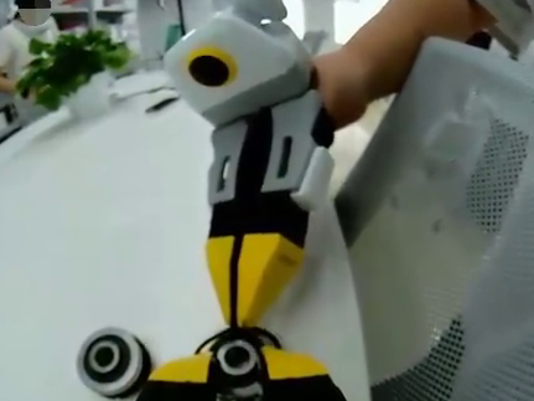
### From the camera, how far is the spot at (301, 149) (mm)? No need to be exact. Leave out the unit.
131

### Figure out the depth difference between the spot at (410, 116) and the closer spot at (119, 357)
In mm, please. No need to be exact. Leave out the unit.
95

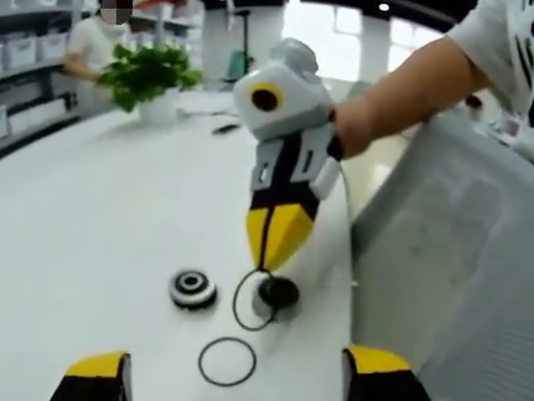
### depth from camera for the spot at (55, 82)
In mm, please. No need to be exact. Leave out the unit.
1881

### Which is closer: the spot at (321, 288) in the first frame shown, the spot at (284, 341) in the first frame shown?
spot at (284, 341) in the first frame shown

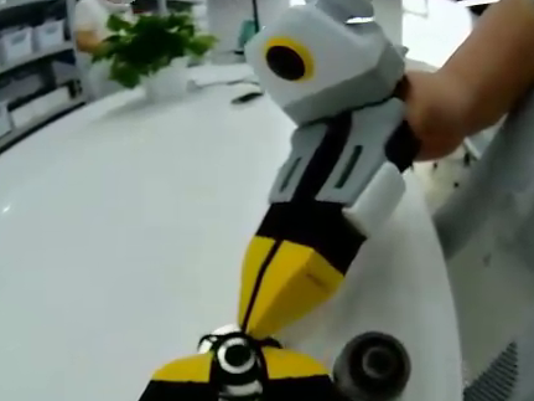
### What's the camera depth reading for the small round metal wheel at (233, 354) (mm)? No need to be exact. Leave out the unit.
116

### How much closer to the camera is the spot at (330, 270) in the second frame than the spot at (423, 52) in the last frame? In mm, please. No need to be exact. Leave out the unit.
3302

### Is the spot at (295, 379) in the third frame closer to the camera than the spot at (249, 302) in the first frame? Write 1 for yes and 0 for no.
1

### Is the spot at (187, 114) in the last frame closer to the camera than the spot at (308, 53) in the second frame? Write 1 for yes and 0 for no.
0

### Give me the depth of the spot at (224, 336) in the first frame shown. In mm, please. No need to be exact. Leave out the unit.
122

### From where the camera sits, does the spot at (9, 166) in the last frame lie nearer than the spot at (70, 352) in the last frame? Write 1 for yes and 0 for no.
0

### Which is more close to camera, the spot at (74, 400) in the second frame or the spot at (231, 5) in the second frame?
spot at (74, 400) in the second frame

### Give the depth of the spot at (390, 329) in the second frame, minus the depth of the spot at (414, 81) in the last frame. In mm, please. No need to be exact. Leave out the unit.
87

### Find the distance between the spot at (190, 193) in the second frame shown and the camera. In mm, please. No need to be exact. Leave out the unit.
401

